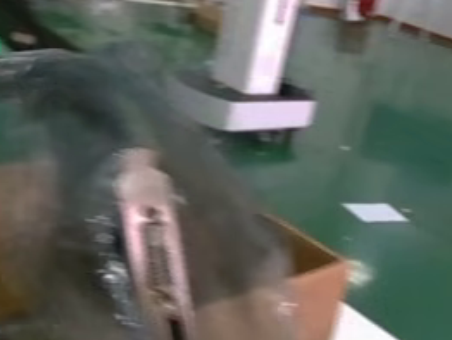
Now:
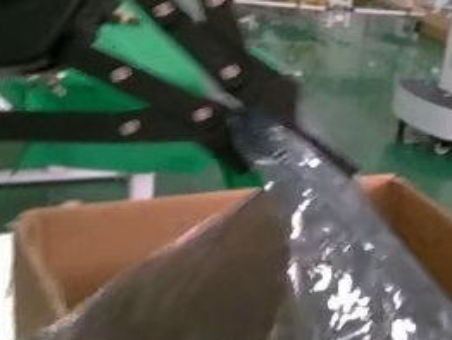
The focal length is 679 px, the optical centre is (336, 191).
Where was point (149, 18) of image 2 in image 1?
out of view
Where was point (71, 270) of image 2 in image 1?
out of view
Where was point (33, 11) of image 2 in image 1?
out of view
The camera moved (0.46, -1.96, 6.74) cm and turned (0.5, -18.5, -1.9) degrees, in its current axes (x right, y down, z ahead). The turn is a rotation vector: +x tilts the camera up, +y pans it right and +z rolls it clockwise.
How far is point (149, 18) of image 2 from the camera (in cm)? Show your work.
Same point in image 1: out of view, so can't triangulate
Estimated depth ~ 20.9 cm
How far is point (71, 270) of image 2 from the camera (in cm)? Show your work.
Same point in image 1: out of view, so can't triangulate
Estimated depth ~ 48.1 cm
